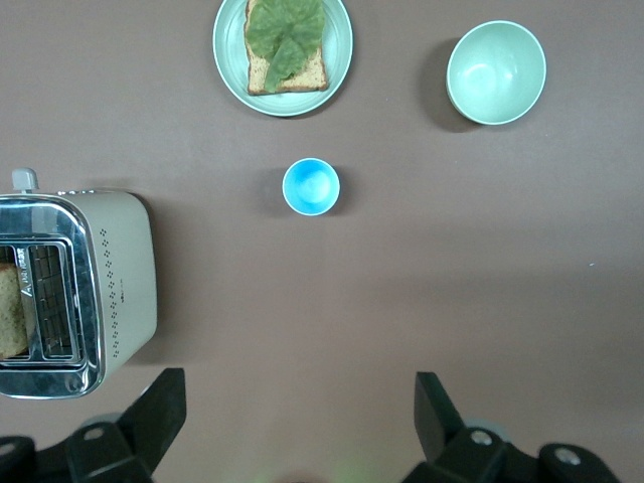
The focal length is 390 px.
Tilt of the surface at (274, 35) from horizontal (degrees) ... 6°
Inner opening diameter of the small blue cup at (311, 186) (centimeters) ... 7.3 cm
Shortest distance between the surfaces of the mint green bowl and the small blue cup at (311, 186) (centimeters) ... 18.9 cm
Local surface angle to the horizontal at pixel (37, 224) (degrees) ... 1°
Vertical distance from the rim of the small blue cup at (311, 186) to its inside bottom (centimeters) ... 4.8 cm
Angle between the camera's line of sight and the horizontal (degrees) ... 81°
